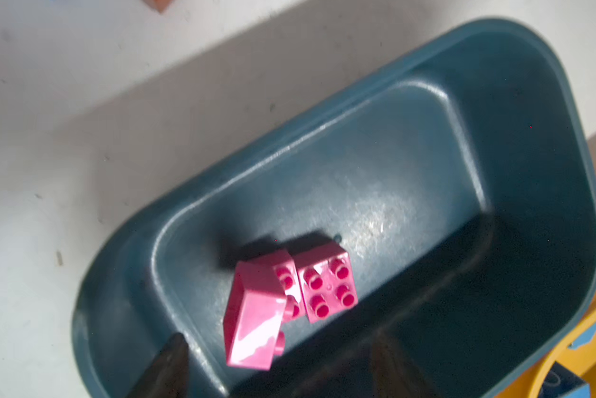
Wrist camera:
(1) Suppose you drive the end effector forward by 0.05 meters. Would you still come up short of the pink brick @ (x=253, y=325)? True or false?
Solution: false
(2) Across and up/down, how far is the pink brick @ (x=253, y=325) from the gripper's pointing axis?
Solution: left: 0.4 inches, down: 1.2 inches
